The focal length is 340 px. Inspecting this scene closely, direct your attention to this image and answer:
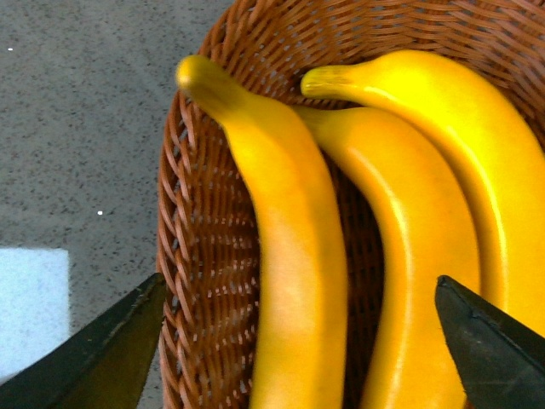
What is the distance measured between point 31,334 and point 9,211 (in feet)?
0.284

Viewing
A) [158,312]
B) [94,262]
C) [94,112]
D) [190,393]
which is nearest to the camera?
[158,312]

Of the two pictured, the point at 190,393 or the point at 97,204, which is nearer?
the point at 190,393

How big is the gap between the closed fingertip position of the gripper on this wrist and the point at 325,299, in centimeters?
4.8

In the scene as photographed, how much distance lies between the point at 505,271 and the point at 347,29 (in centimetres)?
14.2

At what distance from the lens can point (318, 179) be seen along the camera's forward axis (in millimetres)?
150

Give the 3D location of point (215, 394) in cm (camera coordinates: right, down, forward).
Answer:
(-2.5, 8.3, 15.1)

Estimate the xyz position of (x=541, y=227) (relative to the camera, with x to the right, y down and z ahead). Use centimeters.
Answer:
(11.5, 0.8, 14.4)

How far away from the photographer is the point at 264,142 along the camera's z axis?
145 millimetres

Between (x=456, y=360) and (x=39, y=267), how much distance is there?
0.247 metres

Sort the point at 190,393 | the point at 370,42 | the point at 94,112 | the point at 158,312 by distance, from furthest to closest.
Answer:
the point at 94,112 → the point at 370,42 → the point at 190,393 → the point at 158,312

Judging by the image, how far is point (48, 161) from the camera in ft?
0.791

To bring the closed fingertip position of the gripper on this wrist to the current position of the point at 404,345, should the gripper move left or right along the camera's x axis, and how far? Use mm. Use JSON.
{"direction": "right", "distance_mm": 50}

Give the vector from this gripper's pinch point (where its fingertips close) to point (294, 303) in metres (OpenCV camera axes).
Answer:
(0.001, 0.018, 0.044)

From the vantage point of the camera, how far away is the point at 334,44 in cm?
18.5

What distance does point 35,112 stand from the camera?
0.250 metres

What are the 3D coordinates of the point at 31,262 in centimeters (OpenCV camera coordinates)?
(-16.3, 3.6, 22.8)

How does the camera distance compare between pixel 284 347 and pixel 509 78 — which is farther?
pixel 509 78

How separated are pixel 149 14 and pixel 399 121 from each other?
20.6 centimetres

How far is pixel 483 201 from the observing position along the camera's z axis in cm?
15.3

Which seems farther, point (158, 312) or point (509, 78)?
point (509, 78)

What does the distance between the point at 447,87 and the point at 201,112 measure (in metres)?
0.119

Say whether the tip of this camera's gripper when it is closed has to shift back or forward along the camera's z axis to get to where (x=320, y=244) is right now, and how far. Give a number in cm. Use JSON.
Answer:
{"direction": "forward", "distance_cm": 4.5}

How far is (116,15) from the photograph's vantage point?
0.258 meters

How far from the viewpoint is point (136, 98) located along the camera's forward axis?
0.795 ft

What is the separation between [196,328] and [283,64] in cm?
14.1

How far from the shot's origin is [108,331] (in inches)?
2.83
